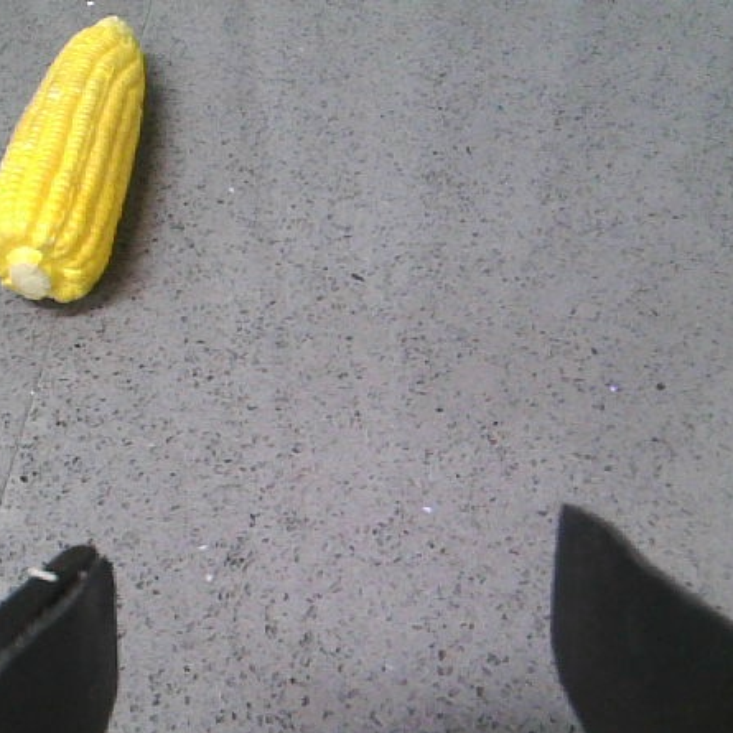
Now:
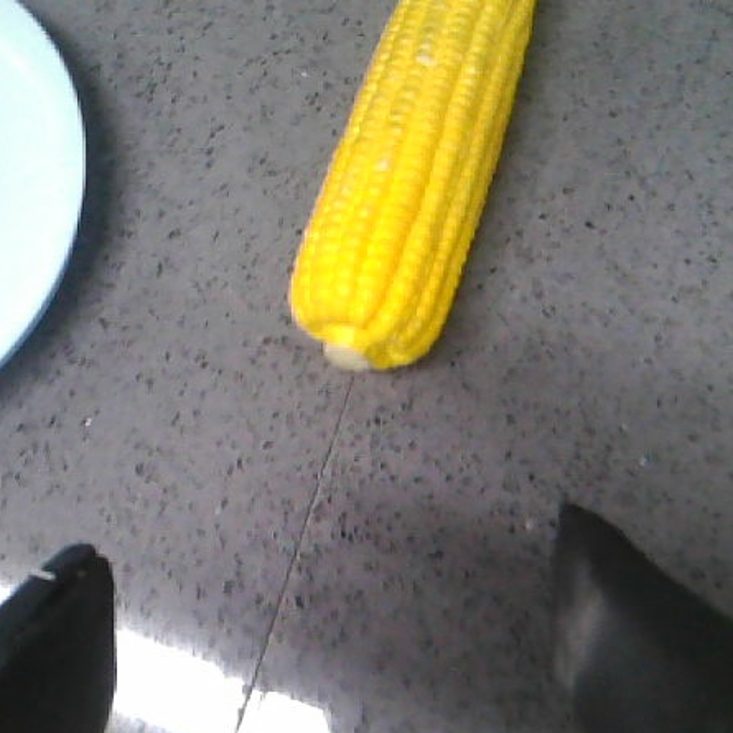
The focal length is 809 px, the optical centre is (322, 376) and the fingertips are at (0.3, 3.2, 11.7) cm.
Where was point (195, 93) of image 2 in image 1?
out of view
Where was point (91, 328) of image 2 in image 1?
out of view
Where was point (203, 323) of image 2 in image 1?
out of view
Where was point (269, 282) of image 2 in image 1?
out of view
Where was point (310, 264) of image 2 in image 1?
out of view
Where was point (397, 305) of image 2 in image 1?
[68, 235]
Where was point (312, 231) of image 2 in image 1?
out of view
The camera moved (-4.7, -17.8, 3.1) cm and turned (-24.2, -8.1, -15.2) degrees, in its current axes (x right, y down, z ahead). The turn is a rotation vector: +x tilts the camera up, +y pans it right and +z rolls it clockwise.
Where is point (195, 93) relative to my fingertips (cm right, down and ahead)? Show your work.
Match in image 1: out of view, so can't triangulate
Depth by eye ~ 29.7 cm
Right of the camera = (x - centre x) * depth / focal length = (195 - 322) * 29.7 / 809 = -4.7 cm
Down from the camera = (y - centre y) * depth / focal length = (93 - 376) * 29.7 / 809 = -10.4 cm
From the fingertips = (right, down, depth) - fingertips = (-4.7, -10.4, 29.7) - (0.3, 3.2, 11.7) = (-5.0, -13.6, 18.0) cm
Between the fingers? no
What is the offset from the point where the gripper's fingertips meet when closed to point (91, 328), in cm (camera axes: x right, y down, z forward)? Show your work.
Match in image 1: out of view, so can't triangulate
Depth by eye ~ 27.6 cm
Right of the camera = (x - centre x) * depth / focal length = (91 - 322) * 27.6 / 809 = -7.9 cm
Down from the camera = (y - centre y) * depth / focal length = (328 - 376) * 27.6 / 809 = -1.6 cm
From the fingertips = (right, down, depth) - fingertips = (-7.9, -1.6, 27.6) - (0.3, 3.2, 11.7) = (-8.2, -4.8, 15.9) cm
Between the fingers? no
